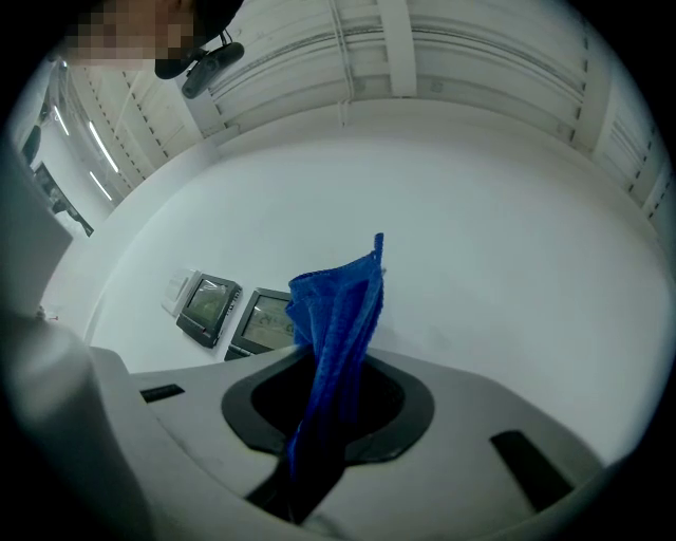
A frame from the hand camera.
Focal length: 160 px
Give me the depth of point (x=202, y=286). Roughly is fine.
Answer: 0.19 metres
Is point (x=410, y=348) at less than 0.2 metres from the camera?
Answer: yes
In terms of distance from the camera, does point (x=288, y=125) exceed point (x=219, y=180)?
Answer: yes
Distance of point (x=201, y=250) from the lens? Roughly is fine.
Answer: 0.26 metres
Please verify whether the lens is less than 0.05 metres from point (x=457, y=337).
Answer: no
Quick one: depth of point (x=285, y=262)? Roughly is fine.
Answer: 0.20 metres
